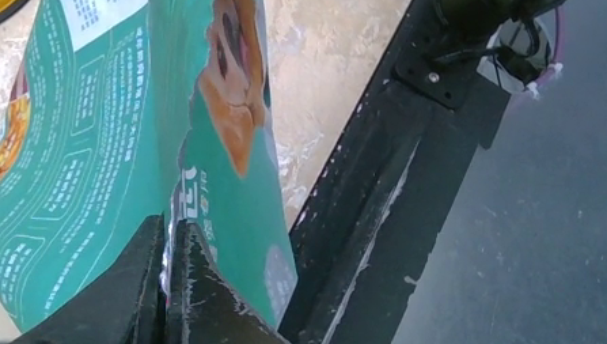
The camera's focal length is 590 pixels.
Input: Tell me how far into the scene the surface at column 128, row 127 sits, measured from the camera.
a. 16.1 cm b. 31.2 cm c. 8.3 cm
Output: a
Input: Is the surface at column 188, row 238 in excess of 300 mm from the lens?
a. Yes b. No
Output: b
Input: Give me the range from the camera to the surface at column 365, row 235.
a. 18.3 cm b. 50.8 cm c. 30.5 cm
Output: b
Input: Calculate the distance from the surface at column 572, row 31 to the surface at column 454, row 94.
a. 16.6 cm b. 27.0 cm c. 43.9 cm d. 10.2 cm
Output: a
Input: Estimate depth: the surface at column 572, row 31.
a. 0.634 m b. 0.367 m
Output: a
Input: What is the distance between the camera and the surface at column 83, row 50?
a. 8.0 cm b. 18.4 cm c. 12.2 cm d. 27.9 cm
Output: b
